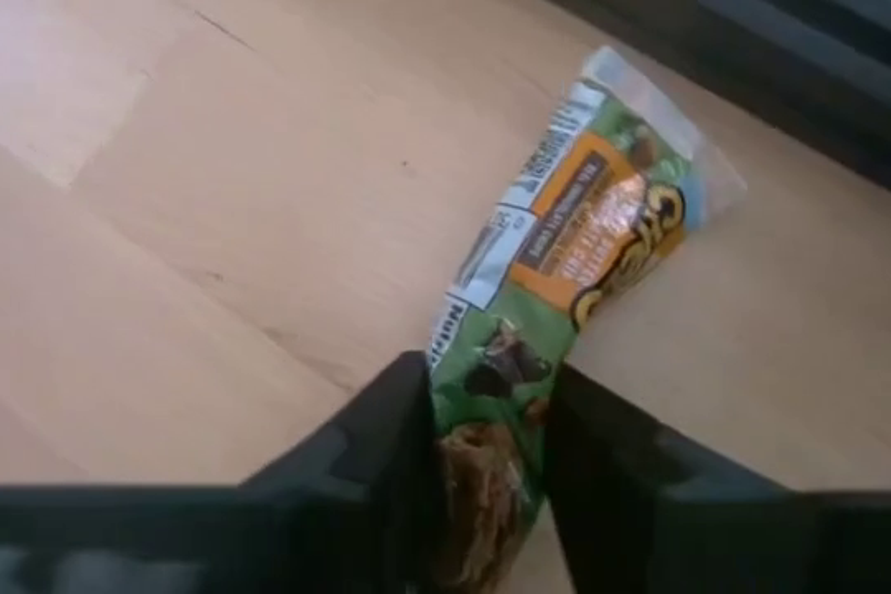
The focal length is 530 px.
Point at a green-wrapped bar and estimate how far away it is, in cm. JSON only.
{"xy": [573, 248], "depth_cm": 9.3}
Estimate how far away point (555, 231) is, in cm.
9.3
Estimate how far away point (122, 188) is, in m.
0.124
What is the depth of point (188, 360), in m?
0.117
